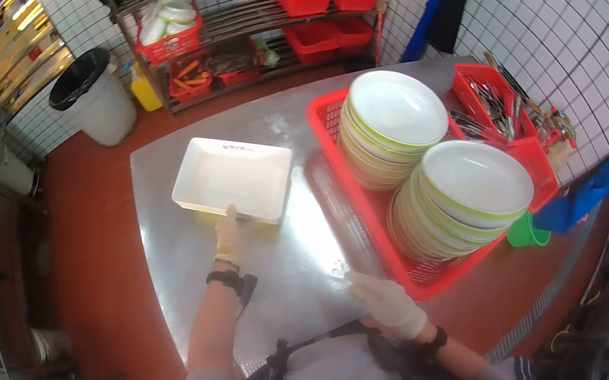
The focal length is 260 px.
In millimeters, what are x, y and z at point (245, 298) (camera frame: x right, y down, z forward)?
(-123, 228, 493)

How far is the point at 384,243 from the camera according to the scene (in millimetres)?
517

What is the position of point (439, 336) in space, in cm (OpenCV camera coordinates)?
(24.6, 26.0, 35.7)

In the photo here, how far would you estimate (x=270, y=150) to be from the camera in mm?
685

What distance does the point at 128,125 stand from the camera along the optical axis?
4.975 feet

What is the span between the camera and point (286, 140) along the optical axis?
78.8 cm

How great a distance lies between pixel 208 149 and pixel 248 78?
1281mm

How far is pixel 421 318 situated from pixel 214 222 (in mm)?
497

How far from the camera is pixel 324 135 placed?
0.61 metres

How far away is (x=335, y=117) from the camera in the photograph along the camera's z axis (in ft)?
2.39

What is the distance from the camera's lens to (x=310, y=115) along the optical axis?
2.048ft

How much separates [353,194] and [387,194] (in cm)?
14.3

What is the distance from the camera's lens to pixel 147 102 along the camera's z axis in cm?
154.2

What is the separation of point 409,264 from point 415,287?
20.7 centimetres

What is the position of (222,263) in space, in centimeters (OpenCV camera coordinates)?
(-16.7, 15.0, 49.2)

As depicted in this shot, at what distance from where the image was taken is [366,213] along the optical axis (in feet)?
1.77
